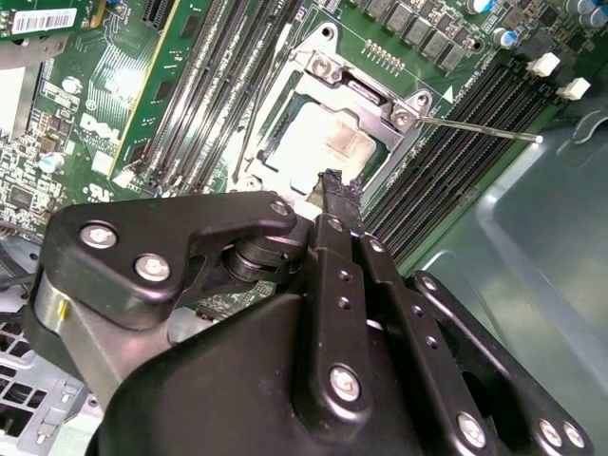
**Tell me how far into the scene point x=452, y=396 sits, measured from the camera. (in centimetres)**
7.0 cm

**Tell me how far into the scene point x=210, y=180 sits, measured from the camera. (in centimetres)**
20.5 cm

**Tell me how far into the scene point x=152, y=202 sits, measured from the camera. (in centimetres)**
8.8 cm

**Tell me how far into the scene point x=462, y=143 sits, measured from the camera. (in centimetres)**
19.3 cm

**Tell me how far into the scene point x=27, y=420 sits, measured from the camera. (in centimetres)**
21.3 cm

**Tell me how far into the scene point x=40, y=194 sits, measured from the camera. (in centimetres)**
21.1 cm

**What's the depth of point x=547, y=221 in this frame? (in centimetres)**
17.0 cm

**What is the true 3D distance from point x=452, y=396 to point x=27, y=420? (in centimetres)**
24.7 cm

